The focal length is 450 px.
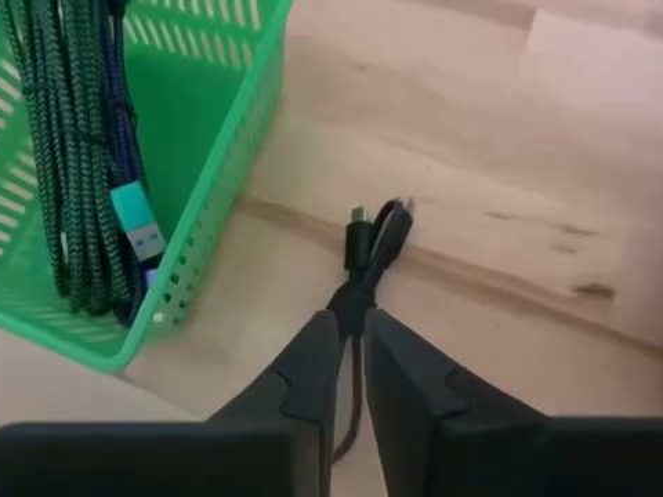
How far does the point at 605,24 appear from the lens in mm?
220

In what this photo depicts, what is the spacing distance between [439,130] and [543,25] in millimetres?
76

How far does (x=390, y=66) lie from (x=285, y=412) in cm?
19.7

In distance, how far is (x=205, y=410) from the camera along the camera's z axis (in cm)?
18.2

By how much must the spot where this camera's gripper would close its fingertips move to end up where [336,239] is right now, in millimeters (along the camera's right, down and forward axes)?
(-3, -23, 88)

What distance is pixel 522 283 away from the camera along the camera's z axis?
0.190 meters

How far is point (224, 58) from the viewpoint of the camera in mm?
211

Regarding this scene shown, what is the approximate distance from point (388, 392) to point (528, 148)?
16.1 centimetres

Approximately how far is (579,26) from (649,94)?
0.046 metres

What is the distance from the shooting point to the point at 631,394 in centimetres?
17.7

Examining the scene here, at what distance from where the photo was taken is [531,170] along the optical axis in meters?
0.202

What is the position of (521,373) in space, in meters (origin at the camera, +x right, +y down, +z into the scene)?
(0.075, 0.049, 0.181)

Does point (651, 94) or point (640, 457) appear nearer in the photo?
point (640, 457)

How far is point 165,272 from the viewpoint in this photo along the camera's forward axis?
0.446ft

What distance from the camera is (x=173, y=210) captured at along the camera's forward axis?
0.203 meters

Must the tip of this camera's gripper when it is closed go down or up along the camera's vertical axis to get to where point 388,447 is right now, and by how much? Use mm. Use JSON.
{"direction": "down", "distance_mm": 18}

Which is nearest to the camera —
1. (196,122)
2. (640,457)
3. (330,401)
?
(640,457)

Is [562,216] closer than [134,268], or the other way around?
[134,268]

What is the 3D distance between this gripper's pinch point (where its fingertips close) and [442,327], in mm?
88

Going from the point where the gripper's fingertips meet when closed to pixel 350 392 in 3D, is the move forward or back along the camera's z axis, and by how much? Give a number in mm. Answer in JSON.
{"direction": "forward", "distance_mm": 72}

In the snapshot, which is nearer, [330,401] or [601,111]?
[330,401]

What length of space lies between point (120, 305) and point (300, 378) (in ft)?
0.411

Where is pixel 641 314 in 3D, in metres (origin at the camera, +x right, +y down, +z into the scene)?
(0.124, 0.026, 0.184)

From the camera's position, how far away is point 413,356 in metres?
0.079

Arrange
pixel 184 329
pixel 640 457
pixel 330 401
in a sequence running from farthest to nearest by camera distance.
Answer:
pixel 184 329
pixel 330 401
pixel 640 457

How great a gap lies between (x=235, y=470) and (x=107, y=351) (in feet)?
0.395

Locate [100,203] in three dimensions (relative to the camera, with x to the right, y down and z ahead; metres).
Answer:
(-0.087, -0.017, 0.163)
